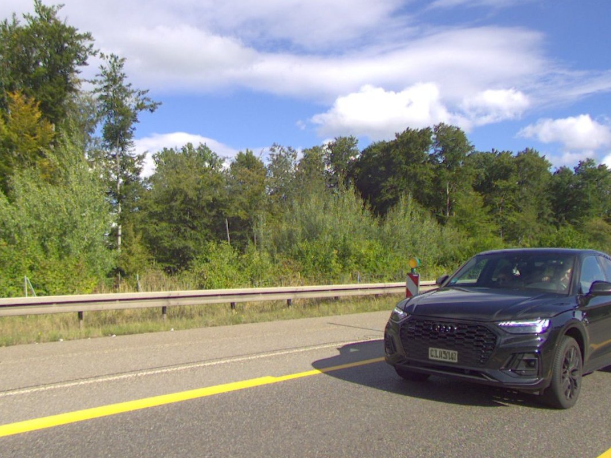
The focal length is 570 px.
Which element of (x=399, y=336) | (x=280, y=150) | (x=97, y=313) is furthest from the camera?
(x=280, y=150)

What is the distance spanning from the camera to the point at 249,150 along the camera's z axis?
75.1 meters

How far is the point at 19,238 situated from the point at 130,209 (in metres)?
41.3

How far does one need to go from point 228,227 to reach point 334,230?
92.6 ft

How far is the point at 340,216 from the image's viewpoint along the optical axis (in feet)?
142

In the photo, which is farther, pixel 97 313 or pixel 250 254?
pixel 250 254

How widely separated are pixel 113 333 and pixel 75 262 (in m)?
12.5

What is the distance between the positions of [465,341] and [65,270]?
2070cm

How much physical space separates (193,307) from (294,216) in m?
30.6

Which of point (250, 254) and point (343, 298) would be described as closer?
point (343, 298)

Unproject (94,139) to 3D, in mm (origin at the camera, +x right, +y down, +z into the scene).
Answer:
(-29110, -12094, 75766)

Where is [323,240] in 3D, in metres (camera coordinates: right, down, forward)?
(1.10, 0.76, 37.24)

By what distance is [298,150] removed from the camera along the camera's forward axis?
238 ft

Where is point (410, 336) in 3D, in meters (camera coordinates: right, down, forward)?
(1.15, 1.16, 6.60)

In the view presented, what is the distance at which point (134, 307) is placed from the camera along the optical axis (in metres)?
11.5

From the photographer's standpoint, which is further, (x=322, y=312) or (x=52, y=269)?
(x=52, y=269)

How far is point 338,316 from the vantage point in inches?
555

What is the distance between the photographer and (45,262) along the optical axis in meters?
20.9

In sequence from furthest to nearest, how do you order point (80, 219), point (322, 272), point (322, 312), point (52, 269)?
point (322, 272) > point (80, 219) > point (52, 269) > point (322, 312)

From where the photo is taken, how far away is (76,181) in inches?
1138

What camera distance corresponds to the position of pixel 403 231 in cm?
4474

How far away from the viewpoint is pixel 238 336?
10.2m

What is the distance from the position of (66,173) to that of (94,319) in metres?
19.0
